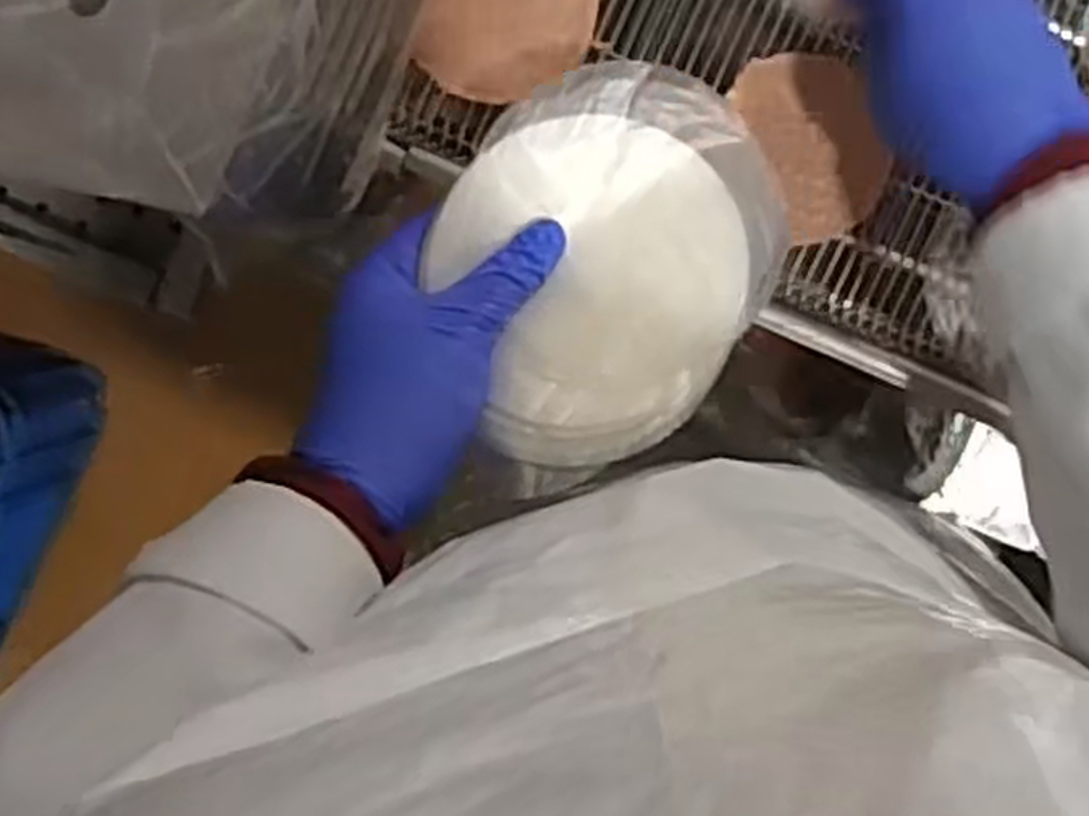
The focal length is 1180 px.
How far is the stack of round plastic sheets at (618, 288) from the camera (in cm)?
45.2
